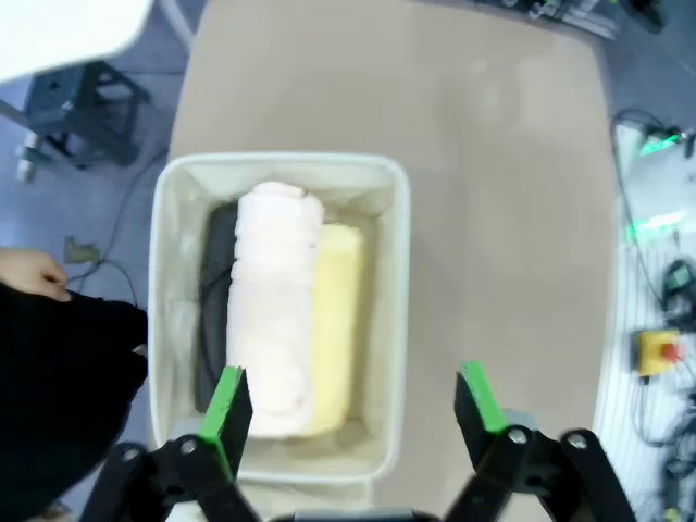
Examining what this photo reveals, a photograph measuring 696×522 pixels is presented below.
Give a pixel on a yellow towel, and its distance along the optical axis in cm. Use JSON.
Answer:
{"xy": [336, 314], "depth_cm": 37.2}

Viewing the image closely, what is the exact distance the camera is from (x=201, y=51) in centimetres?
45.0

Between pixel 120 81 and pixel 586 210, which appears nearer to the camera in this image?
pixel 586 210

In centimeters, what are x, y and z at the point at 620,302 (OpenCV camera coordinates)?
(50.1, 6.5, 60.1)

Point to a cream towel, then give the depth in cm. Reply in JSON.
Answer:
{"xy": [274, 306], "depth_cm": 31.3}

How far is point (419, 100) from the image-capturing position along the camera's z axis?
0.452m

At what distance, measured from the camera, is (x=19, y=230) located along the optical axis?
126.6 centimetres

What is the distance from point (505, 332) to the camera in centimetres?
44.0

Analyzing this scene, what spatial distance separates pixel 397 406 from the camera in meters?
0.318

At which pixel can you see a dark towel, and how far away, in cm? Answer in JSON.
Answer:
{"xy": [214, 294], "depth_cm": 36.1}

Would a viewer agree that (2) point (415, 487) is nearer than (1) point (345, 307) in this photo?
No

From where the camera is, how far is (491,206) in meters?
0.448

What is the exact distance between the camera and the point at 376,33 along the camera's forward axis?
455mm

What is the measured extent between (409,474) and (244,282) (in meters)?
0.305

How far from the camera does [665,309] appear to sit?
23.27 inches

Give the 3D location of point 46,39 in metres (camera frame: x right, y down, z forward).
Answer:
(-0.524, -0.397, 0.456)

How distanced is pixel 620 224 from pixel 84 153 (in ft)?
5.625

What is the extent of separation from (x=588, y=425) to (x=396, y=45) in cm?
57.0

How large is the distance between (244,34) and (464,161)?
335 millimetres

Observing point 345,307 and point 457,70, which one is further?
point 457,70
